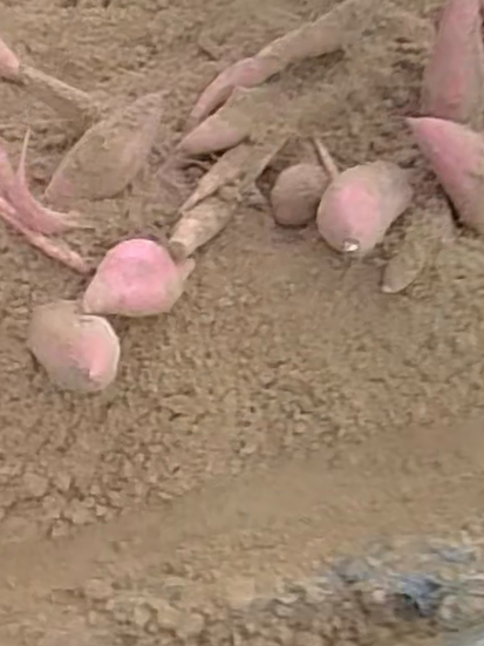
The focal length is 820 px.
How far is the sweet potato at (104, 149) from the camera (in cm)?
88.8
